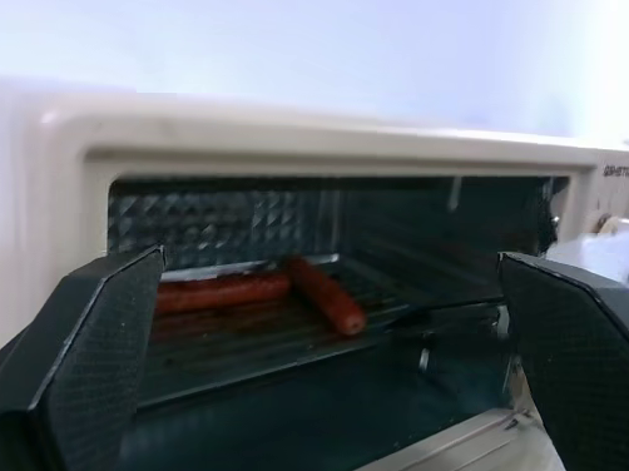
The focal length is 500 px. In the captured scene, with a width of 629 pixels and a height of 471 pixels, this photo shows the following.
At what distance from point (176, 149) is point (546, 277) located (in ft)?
0.285

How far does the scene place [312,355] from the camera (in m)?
0.319

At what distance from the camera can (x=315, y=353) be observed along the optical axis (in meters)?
0.321

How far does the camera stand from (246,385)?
288mm

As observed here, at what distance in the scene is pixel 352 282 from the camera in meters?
0.419

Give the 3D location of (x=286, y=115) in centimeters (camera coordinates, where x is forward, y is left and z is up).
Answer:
(13.9, 0.8, 3.4)

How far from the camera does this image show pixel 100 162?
11.4 centimetres

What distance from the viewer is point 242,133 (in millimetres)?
129

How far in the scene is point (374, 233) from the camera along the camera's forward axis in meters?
0.428

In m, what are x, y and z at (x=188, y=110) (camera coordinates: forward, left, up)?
(0.122, 0.031, 0.031)

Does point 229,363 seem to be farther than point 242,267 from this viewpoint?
No

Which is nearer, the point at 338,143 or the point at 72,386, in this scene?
the point at 72,386

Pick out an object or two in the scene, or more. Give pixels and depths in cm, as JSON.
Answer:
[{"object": "ribbed sausage tray", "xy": [273, 327], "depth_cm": 34.4}]

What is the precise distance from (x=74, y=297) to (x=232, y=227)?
0.325 metres

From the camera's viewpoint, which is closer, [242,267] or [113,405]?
[113,405]

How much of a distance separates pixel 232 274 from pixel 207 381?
11.1 centimetres

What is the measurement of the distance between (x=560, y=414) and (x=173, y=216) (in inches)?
12.37

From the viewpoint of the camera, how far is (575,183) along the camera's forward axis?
0.266 metres
